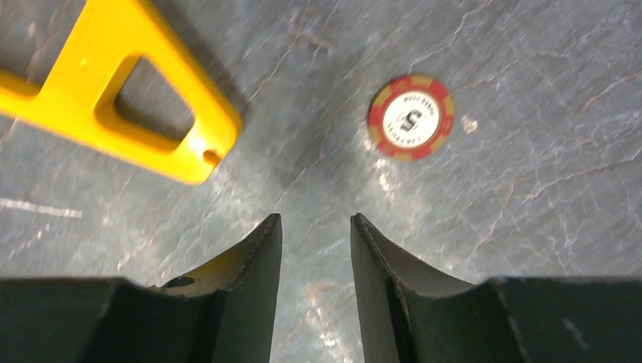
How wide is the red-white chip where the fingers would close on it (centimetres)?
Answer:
4.0 cm.
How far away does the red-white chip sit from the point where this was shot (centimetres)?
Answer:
15.2 cm.
